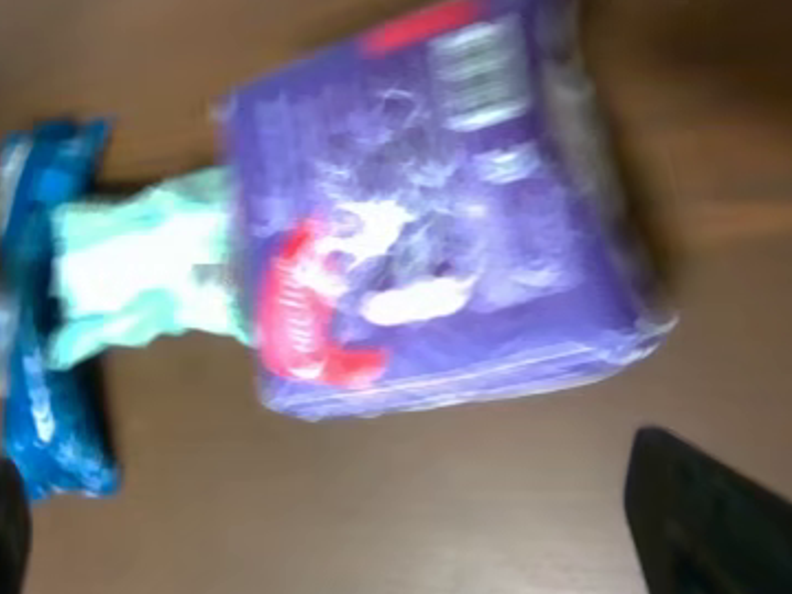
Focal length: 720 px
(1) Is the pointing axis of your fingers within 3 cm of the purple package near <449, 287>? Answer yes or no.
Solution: No
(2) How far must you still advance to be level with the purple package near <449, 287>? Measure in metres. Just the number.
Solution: 0.120
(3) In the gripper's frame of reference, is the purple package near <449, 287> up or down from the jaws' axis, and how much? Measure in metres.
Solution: down 0.031
